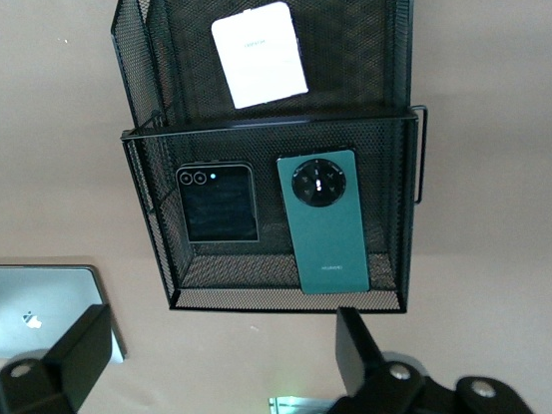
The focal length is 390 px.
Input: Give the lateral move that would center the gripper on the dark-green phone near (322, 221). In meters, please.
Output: 0.076 m right.
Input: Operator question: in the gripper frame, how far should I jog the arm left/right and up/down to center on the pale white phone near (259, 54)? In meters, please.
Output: 0.018 m right, then 0.149 m up.
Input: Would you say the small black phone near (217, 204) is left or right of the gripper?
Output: Left.
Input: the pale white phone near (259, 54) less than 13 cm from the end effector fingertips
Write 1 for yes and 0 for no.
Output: 0
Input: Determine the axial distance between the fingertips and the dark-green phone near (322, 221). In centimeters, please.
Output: 18.8 cm.
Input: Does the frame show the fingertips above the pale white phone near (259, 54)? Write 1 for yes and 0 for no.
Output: 0.
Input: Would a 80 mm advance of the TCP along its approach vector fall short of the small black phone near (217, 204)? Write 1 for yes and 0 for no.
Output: 1
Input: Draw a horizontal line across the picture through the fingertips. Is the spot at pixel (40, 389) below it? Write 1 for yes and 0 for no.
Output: 1.
